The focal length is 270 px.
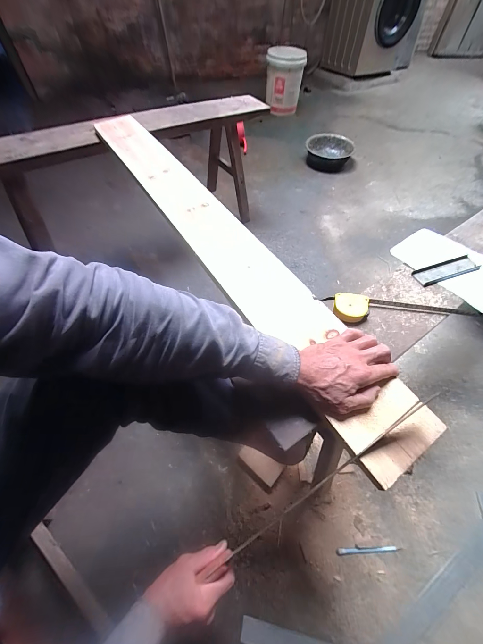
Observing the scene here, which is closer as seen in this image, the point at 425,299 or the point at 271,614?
the point at 425,299

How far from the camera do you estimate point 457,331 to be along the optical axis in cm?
102.7

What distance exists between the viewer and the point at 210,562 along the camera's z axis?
1.280ft

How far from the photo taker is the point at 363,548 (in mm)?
657

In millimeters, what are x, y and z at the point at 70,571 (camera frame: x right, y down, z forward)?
(-372, 543, 586)

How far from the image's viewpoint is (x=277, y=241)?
1.33 meters

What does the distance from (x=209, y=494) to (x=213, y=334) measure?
24.42 inches

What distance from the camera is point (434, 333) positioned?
40.26 inches

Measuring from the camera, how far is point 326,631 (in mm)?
574

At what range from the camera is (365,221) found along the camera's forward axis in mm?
1491

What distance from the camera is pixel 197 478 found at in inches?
29.45

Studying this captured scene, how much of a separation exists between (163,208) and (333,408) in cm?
56.8

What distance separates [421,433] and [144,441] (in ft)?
2.37

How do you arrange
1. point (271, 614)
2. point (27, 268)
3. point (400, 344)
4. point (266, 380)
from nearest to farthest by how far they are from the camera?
point (27, 268) < point (266, 380) < point (400, 344) < point (271, 614)

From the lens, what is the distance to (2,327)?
0.20 meters

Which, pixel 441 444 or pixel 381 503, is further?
pixel 441 444

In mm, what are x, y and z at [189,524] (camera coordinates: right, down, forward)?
(-131, 512, 679)

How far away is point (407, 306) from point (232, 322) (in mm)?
360

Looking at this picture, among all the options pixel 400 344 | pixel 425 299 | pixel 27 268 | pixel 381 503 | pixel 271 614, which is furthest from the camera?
pixel 381 503

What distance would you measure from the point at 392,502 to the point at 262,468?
1.177ft

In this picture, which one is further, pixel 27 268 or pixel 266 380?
pixel 266 380

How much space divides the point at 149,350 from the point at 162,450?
626 millimetres

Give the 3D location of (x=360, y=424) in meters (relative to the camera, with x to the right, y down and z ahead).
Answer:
(0.160, 0.139, 0.361)
